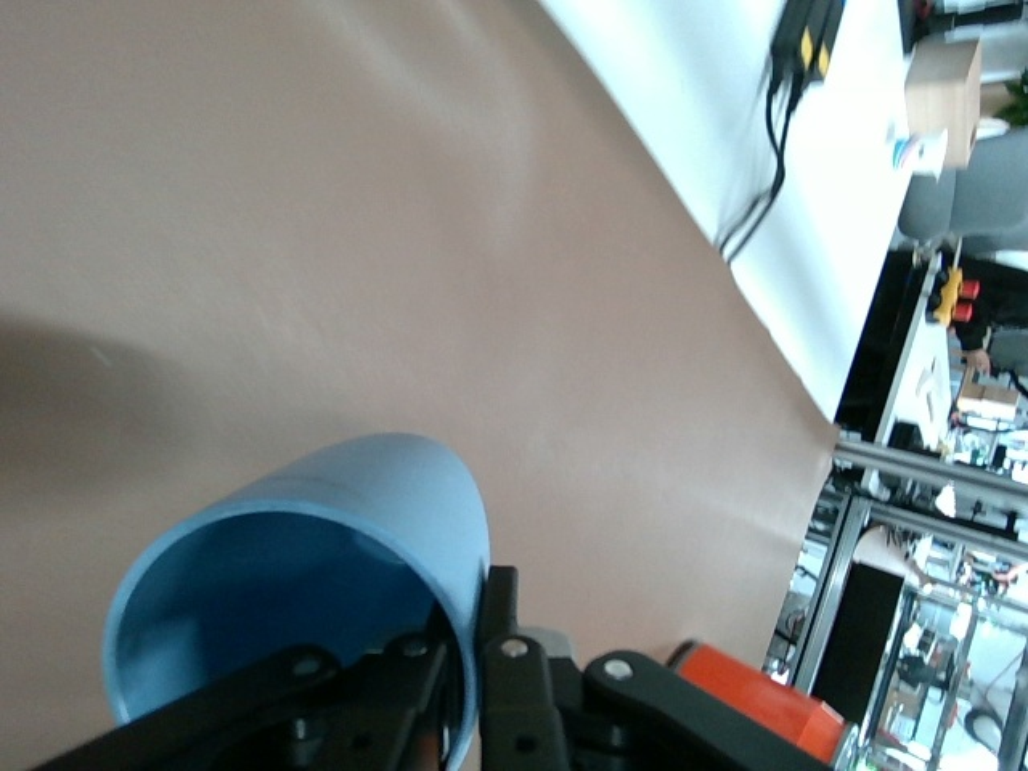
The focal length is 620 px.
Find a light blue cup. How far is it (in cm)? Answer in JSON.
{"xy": [333, 554], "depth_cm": 21.3}
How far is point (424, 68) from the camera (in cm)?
33.4
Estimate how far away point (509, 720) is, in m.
0.091
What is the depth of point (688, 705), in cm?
10.1
